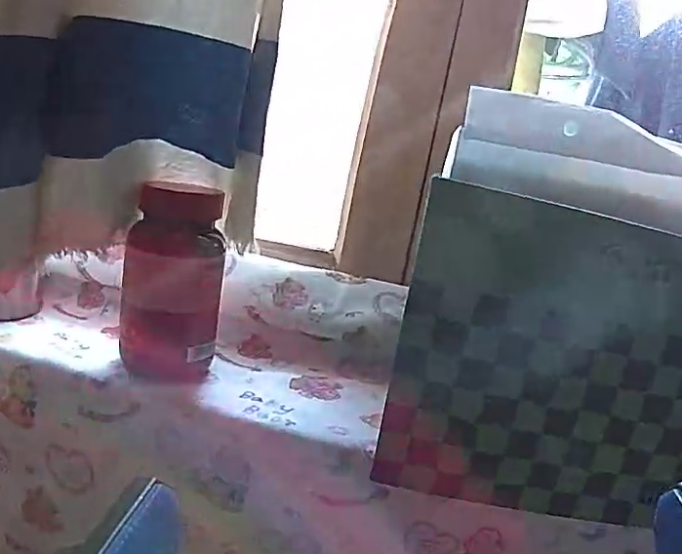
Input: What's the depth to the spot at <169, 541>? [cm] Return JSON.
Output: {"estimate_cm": 10.2}
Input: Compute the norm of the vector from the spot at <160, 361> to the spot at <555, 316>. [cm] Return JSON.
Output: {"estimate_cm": 20.2}
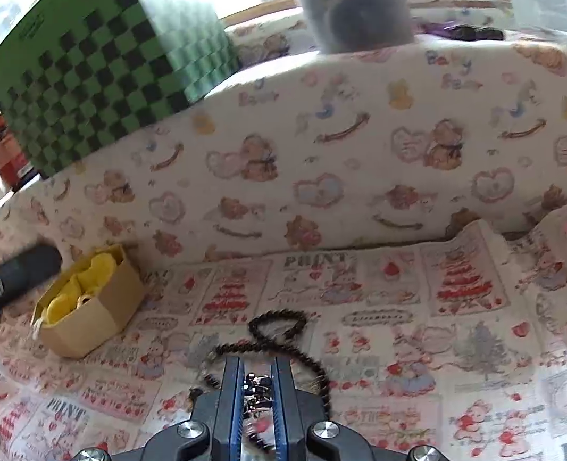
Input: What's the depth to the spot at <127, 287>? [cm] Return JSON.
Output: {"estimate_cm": 26.1}
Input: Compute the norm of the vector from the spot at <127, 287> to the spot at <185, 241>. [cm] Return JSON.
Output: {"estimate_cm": 6.8}
